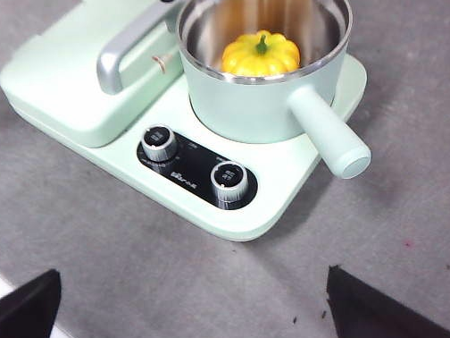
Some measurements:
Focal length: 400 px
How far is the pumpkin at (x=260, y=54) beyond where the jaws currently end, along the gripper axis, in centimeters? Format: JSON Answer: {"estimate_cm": 30.2}
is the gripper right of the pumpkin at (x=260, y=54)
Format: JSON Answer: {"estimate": false}
